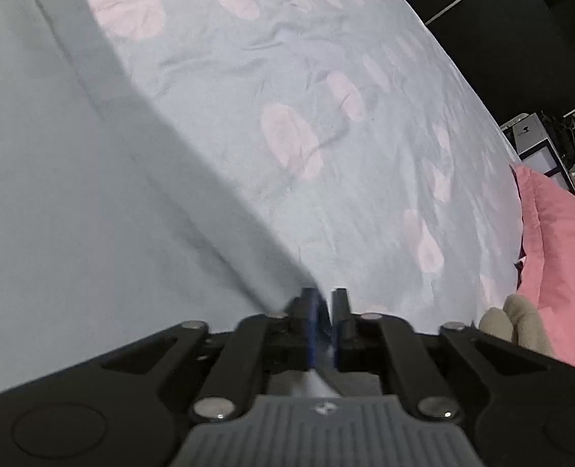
<question>How far does the surface at (116,253) sit from the surface at (553,18)?
Options: 229.2 cm | 123.3 cm</question>
<answer>229.2 cm</answer>
<question>Depth check: which is nearer the camera, the surface at (116,253) or the surface at (498,241)?
Options: the surface at (498,241) | the surface at (116,253)</question>
<answer>the surface at (116,253)</answer>
<question>I'd like the distance from the camera to the surface at (414,1).
Options: 122.5 cm | 178.6 cm | 260.5 cm</question>
<answer>178.6 cm</answer>
<question>How long would a straight line from the surface at (498,241) to the surface at (113,213) be?
Options: 61.6 cm | 29.4 cm</question>
<answer>61.6 cm</answer>
